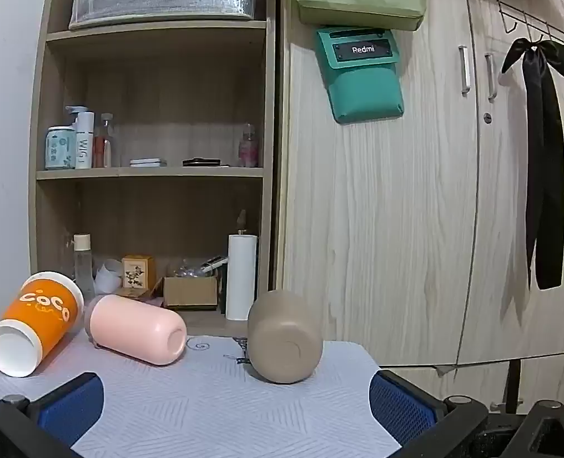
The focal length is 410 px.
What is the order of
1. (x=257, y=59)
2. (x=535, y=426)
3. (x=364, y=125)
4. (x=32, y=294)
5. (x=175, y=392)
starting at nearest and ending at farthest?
(x=535, y=426) → (x=175, y=392) → (x=32, y=294) → (x=364, y=125) → (x=257, y=59)

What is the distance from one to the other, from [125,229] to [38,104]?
414 mm

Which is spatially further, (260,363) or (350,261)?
(350,261)

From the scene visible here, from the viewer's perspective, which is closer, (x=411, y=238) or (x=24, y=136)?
(x=411, y=238)

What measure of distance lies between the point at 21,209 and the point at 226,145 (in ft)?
2.114

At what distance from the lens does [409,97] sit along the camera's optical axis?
72.7 cm

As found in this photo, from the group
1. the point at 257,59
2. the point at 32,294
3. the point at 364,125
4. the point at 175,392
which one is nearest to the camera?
the point at 175,392

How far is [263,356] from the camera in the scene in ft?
1.250

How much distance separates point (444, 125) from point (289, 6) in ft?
1.199

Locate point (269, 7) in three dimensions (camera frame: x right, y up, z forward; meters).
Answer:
(-0.013, 0.452, 0.752)

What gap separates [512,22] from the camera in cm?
74.2

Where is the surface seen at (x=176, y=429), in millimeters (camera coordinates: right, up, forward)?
(-80, -156, 287)

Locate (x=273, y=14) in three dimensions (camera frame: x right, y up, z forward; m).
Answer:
(-0.004, 0.434, 0.750)

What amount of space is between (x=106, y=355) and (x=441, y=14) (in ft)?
2.782

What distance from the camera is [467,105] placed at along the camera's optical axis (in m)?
0.741

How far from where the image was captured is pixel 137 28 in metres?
0.718

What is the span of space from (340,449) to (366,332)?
489 mm

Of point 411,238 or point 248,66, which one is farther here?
point 248,66

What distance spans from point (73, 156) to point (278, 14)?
1.673 ft

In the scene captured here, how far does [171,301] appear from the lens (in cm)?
87.0

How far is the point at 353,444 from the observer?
0.287 meters

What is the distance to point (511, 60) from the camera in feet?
2.312

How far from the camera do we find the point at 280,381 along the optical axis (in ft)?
1.262
